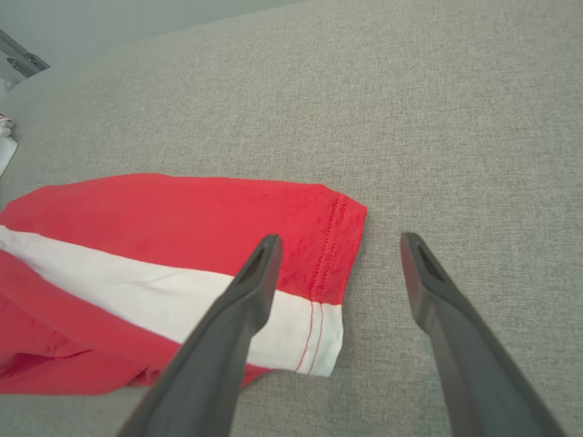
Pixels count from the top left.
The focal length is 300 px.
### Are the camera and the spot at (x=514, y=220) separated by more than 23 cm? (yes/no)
No.

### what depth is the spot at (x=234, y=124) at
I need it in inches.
10.2 in.

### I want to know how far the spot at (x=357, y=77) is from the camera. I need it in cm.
23.4 cm.

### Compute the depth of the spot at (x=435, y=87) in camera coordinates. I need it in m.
0.206 m.

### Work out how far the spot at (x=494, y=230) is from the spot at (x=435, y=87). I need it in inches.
4.5 in.

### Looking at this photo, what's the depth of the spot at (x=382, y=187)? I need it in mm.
189 mm.

